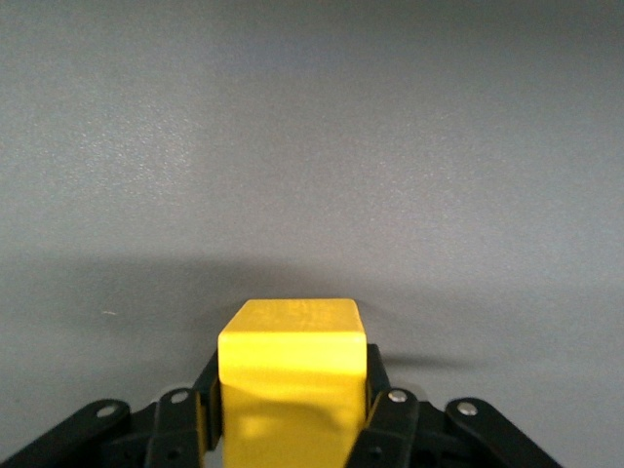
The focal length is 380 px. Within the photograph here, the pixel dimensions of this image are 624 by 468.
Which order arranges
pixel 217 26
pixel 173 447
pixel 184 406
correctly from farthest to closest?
pixel 217 26, pixel 184 406, pixel 173 447

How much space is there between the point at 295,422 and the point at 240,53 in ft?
0.498

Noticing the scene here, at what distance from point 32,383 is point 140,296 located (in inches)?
2.58

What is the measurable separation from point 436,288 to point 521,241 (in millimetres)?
45

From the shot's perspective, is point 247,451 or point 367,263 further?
point 367,263

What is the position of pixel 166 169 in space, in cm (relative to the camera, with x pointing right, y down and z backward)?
(-6.7, -3.0, -17.0)

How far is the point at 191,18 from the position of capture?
167 mm

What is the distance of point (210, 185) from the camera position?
0.559ft

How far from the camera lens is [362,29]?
0.168 m

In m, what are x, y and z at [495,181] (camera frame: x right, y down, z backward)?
(0.083, -0.025, -0.173)

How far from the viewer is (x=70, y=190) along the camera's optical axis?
170 millimetres

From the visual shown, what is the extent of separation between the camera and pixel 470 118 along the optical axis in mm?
171

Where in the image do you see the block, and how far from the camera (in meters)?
(292, 375), 0.121 meters

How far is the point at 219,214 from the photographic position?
0.561 ft

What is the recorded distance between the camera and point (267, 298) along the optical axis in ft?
0.569

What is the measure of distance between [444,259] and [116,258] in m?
0.150

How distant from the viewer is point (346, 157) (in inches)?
6.73

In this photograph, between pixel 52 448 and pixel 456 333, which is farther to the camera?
pixel 456 333
